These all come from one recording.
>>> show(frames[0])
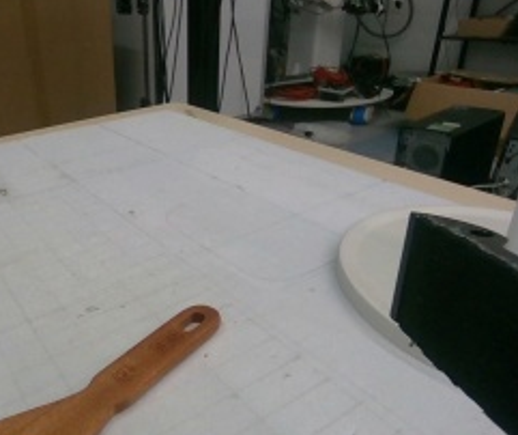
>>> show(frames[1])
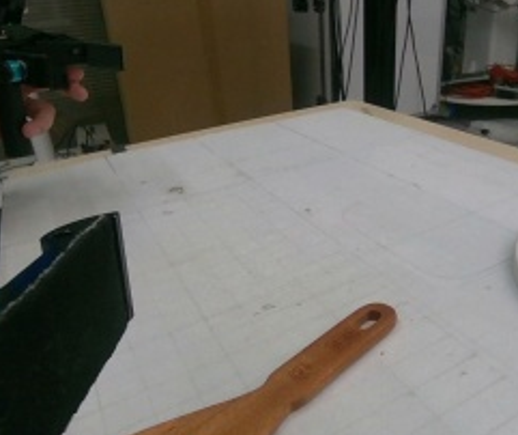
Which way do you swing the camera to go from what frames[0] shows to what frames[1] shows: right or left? Left.
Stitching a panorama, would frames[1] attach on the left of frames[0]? Yes.
